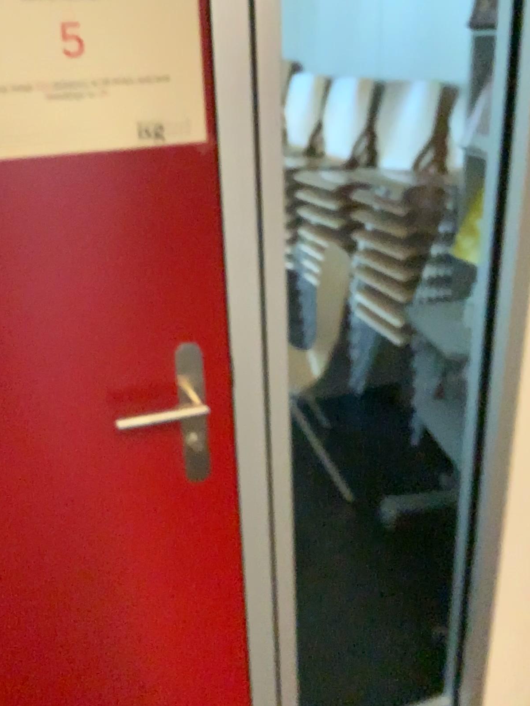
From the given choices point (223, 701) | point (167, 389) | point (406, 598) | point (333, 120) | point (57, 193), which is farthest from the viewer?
point (333, 120)

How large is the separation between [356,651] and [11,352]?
142cm

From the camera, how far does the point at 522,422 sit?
1340 mm

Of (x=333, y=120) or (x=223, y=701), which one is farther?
(x=333, y=120)

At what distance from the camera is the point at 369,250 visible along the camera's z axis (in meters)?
2.86

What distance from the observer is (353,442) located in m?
2.94

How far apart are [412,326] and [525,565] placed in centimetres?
130

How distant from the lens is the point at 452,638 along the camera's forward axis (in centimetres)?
166

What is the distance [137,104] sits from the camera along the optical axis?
88 centimetres

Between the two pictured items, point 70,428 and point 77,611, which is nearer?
point 70,428

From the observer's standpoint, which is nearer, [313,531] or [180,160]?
[180,160]

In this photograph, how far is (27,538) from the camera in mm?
1052

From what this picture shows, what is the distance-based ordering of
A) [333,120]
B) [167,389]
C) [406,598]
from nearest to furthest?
[167,389]
[406,598]
[333,120]

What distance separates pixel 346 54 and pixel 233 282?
75.2 inches

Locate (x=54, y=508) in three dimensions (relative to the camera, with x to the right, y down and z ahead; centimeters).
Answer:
(-31, 23, 105)

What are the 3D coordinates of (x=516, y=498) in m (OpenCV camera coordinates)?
(0.48, 0.28, 1.41)

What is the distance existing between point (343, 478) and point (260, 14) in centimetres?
204

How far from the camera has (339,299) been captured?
3.14m

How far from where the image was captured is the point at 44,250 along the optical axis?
0.91 m

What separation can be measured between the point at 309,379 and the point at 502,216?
1628 millimetres

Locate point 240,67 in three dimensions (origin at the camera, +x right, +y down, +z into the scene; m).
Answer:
(-0.03, -0.36, 0.91)

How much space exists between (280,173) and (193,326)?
0.25m

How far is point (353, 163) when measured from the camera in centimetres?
289
